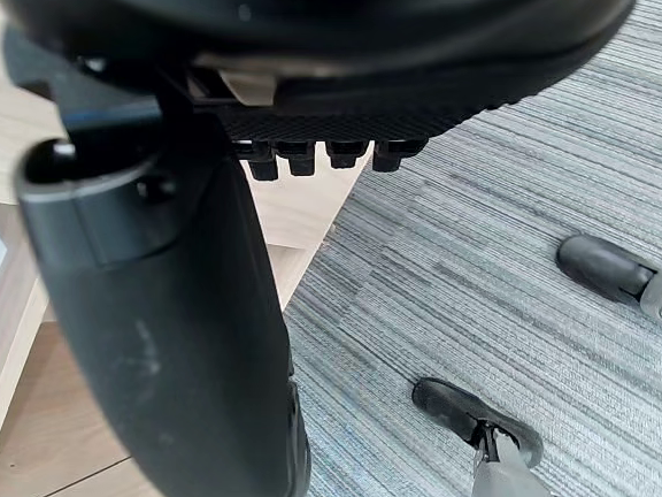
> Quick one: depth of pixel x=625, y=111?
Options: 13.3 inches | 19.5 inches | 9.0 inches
19.5 inches
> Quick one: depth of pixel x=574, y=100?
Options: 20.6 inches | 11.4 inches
20.6 inches
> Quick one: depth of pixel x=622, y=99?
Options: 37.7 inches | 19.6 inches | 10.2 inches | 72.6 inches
19.6 inches
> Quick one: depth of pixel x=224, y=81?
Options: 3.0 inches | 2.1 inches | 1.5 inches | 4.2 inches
2.1 inches
